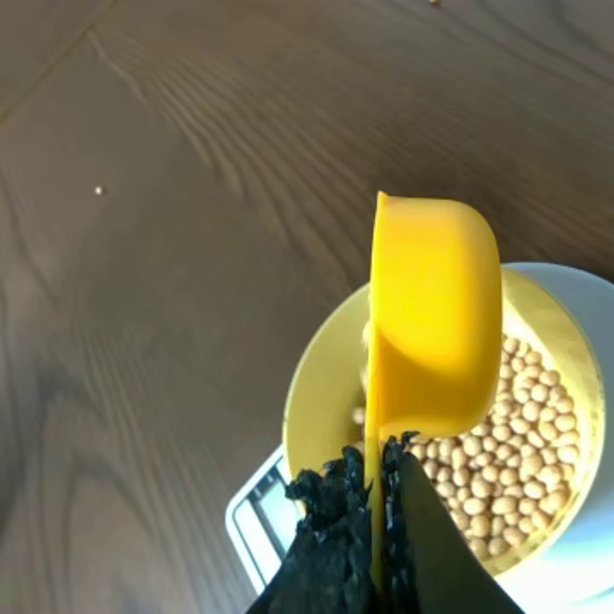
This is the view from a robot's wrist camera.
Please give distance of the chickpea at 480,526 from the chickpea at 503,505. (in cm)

Roughly 1.1 cm

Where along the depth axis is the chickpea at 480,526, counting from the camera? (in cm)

Roughly 20.1 cm

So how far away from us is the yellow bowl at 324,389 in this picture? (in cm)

Roughly 23.6 cm

